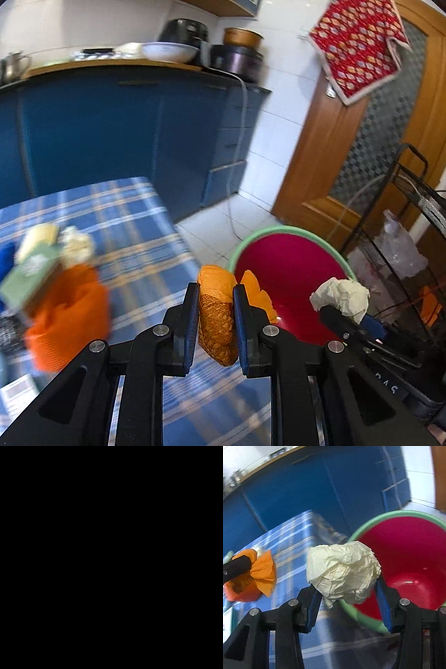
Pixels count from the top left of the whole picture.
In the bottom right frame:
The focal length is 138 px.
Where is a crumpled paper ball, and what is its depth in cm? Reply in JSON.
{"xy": [342, 572], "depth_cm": 8.7}
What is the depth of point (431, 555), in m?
0.30
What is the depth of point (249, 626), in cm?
4.9
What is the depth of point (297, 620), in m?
0.07
